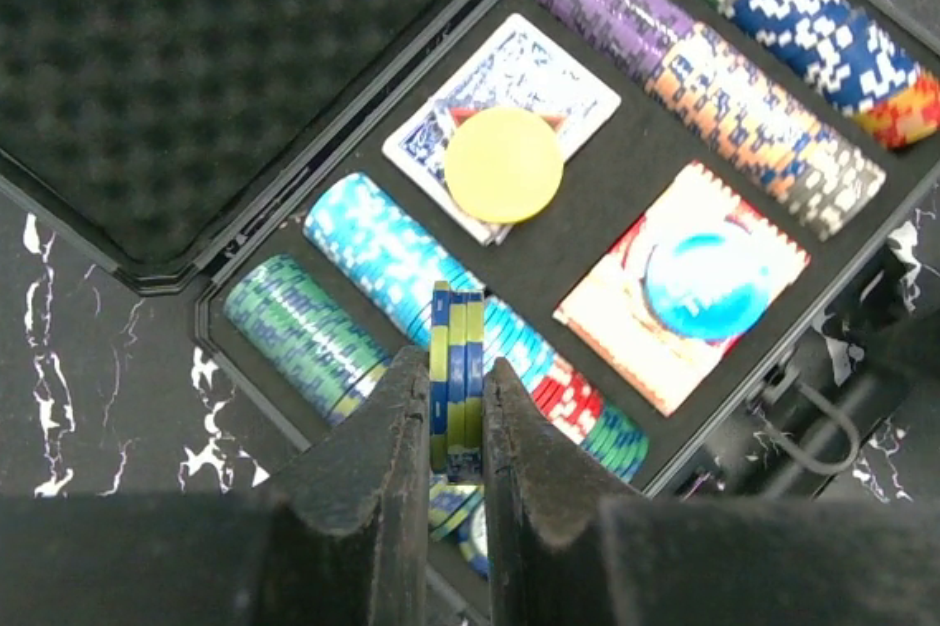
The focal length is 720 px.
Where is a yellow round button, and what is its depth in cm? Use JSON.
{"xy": [503, 162], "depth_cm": 30.8}
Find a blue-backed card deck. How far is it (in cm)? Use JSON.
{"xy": [522, 71], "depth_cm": 32.4}
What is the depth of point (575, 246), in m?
0.316
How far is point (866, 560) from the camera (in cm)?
3.2
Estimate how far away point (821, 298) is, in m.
0.305
